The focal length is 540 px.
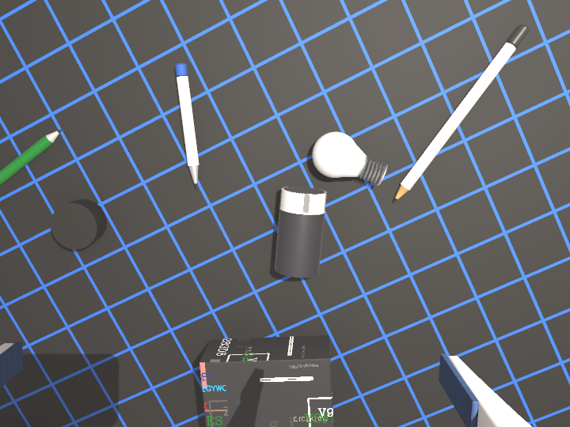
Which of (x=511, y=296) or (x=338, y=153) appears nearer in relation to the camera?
(x=338, y=153)

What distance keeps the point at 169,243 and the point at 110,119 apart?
4.09 inches

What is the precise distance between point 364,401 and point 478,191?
0.19 metres

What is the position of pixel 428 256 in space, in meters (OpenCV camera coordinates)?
(0.109, 0.033, 0.411)

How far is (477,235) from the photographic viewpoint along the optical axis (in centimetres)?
40.6

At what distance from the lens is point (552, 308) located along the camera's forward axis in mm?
413

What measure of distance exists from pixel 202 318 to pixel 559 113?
1.005 feet

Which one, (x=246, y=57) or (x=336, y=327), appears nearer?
(x=246, y=57)

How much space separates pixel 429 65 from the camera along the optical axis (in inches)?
15.17

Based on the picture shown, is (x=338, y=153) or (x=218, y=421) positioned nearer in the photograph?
(x=338, y=153)

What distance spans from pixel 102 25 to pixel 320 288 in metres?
0.25

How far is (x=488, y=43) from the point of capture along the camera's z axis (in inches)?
14.96

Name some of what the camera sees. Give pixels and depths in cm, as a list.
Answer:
- pencil (463, 109): 38.2 cm
- box (267, 382): 39.3 cm
- battery (300, 232): 38.0 cm
- bulb (345, 159): 37.1 cm
- pen (188, 120): 39.5 cm
- cap (78, 224): 40.4 cm

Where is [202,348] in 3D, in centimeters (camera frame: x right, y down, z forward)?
(-6.7, 10.9, 43.7)

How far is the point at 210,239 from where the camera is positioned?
1.377 feet

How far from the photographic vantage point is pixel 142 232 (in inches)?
16.62

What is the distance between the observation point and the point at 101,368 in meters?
0.45

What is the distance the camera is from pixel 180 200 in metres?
0.41
